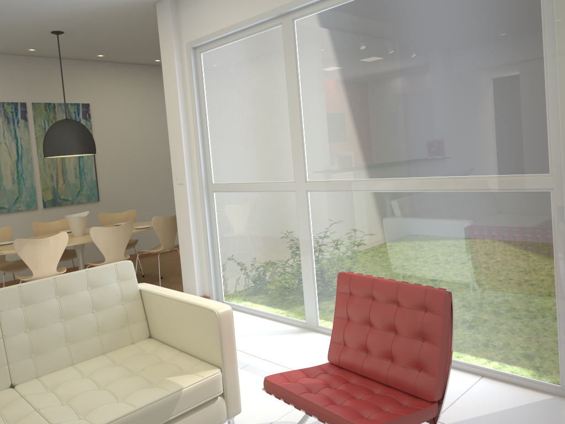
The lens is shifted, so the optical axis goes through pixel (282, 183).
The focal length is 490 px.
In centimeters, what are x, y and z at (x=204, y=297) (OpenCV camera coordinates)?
(-81, 120, 513)

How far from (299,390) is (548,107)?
6.58ft

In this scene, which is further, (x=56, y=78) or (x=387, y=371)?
(x=56, y=78)

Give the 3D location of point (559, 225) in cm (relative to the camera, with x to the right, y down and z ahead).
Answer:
(153, 23, 271)

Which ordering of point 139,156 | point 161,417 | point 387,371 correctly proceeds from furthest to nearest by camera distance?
point 139,156, point 387,371, point 161,417

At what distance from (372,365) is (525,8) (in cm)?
212

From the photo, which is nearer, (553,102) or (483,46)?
(553,102)

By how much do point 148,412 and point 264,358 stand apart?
61.2 inches

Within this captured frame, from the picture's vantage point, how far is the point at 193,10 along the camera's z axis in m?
4.79

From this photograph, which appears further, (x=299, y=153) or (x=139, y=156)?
(x=139, y=156)

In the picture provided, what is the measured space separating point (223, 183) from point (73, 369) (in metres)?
2.48

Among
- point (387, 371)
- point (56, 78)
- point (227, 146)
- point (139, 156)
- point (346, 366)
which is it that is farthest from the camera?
point (139, 156)

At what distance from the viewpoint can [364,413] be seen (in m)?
2.09

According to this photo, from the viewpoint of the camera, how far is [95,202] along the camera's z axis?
24.7 ft

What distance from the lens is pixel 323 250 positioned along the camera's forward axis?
3.99 meters

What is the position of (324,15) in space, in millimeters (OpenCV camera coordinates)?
(319, -1281, 3741)

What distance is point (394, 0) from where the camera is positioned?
10.8 feet

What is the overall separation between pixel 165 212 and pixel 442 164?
6069 mm

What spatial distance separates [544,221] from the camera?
2770 mm

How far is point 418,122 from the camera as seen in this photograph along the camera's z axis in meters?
3.27

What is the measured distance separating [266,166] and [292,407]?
2.09 metres

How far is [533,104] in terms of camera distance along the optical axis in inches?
108

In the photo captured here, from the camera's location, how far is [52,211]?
7088 millimetres
